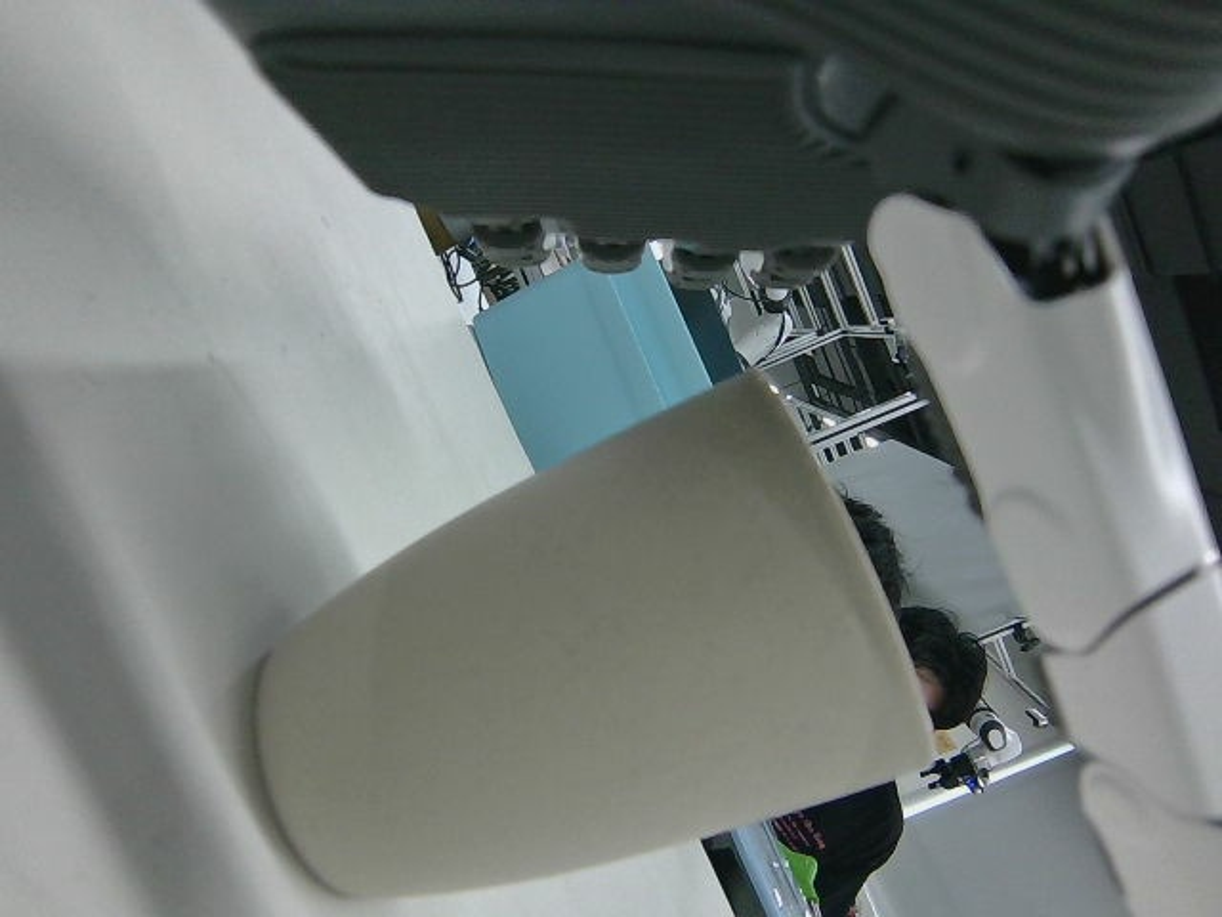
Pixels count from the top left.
### How far away from the viewer does the beige cup sit in inches? Digits only.
5.1

### I need the width of the beige cup. (Unit: inches) Digits only.
2.4

